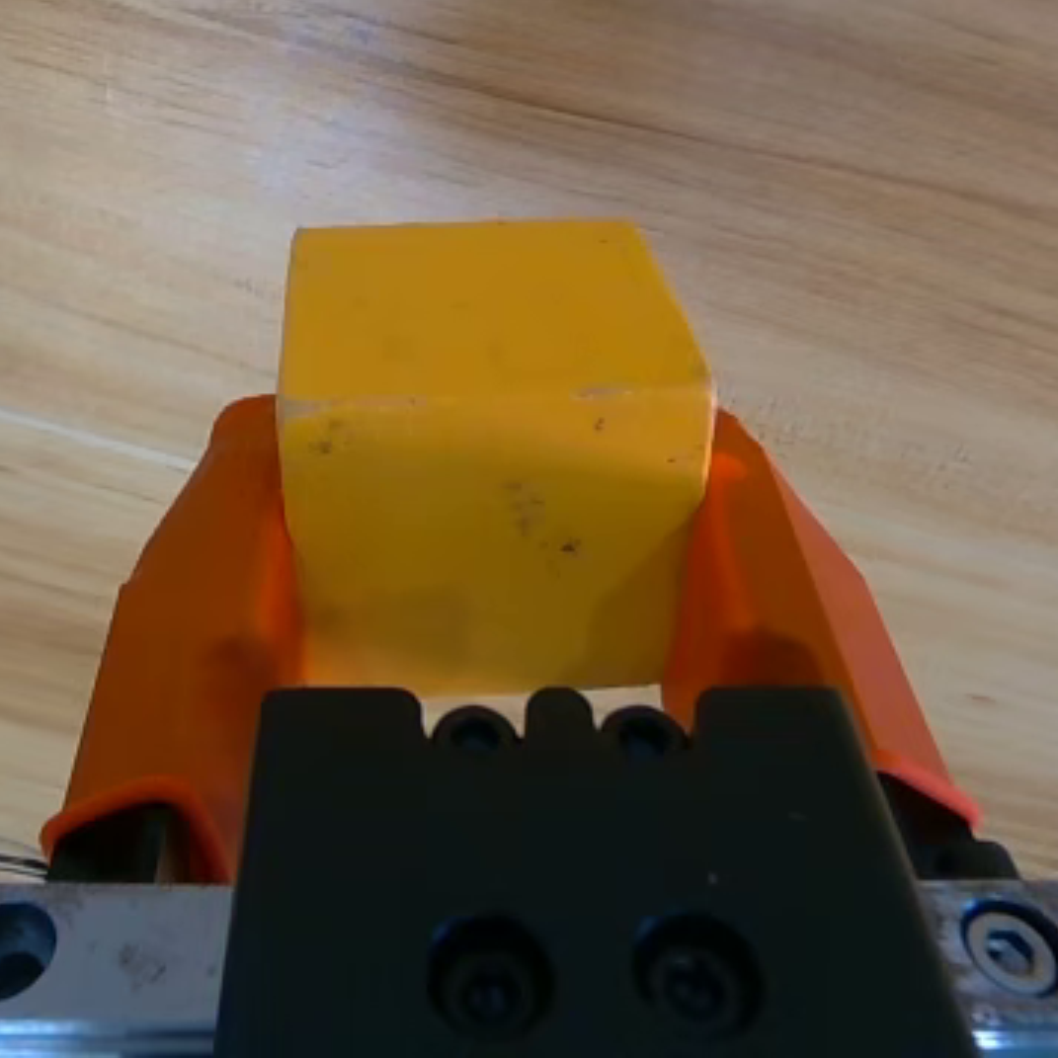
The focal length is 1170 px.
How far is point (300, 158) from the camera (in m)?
0.224
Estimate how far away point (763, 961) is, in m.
0.066
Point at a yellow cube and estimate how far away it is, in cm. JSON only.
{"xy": [496, 404], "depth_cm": 11.7}
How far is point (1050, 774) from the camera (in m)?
0.282
